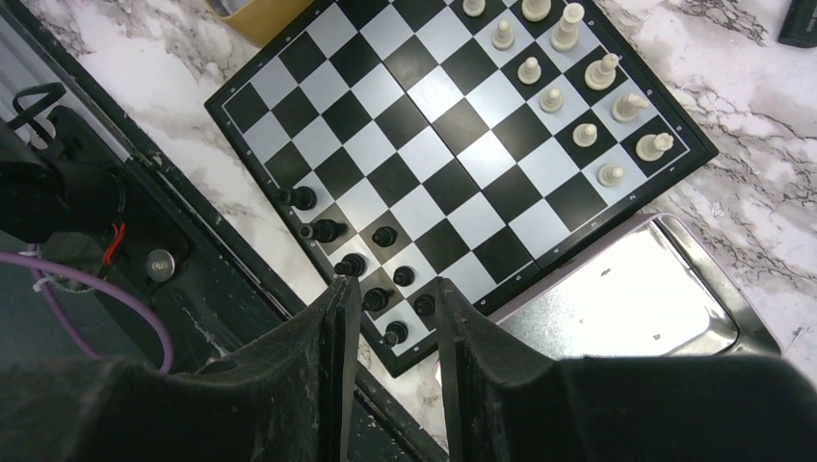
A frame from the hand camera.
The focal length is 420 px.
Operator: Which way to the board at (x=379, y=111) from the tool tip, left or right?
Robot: Left.
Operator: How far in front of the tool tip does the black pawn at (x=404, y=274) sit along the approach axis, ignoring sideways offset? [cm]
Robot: 9.9 cm.
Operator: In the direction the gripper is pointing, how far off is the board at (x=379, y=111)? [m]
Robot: 0.199 m.
